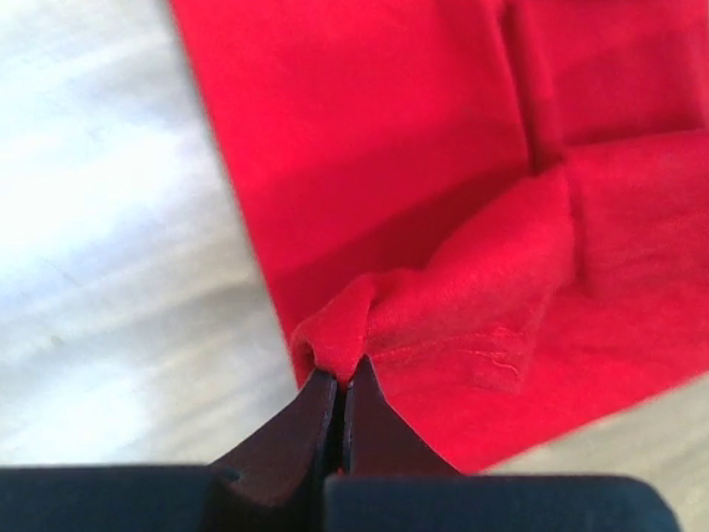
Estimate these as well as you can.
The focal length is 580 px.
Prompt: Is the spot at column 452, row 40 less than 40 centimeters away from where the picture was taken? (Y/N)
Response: Y

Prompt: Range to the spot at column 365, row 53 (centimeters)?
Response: 21.4 centimeters

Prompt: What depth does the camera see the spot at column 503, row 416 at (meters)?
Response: 0.244 meters

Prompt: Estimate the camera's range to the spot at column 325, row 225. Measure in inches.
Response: 8.8 inches

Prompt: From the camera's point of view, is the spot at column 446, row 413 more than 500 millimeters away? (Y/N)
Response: N

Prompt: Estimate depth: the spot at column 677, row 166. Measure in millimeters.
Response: 201 millimeters

